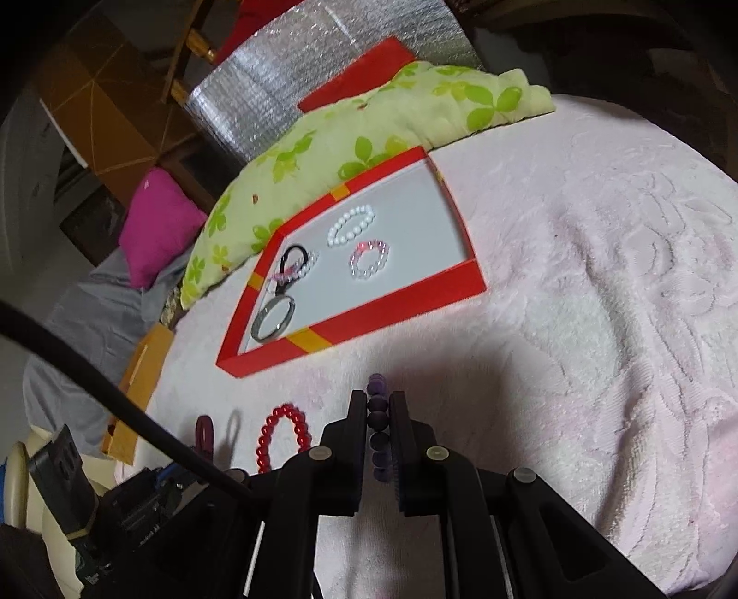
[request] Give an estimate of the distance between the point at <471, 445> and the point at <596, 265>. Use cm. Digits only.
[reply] 13.9
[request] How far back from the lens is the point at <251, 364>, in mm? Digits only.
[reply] 256
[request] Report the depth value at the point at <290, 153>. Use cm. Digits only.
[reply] 44.0
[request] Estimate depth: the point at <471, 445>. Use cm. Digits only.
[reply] 12.8
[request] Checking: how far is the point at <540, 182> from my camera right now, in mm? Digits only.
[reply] 216
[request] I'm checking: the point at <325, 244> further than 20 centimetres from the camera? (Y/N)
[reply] Y
